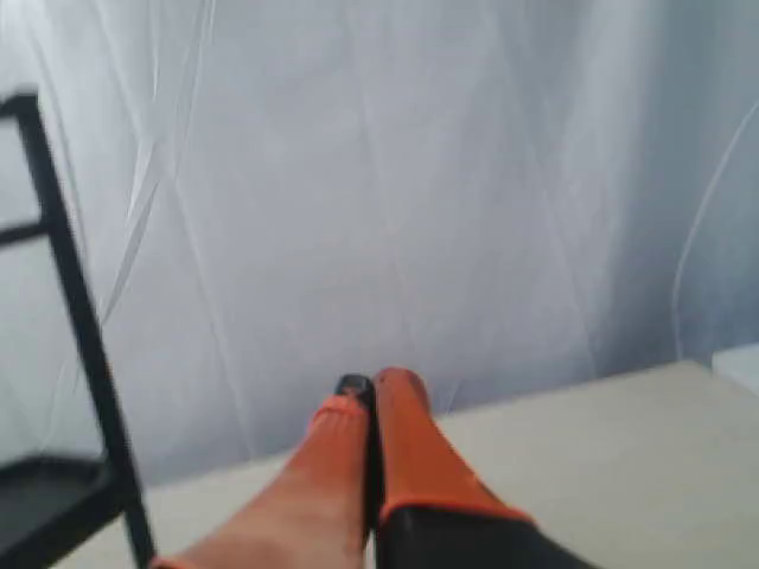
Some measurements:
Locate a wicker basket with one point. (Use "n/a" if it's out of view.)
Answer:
n/a
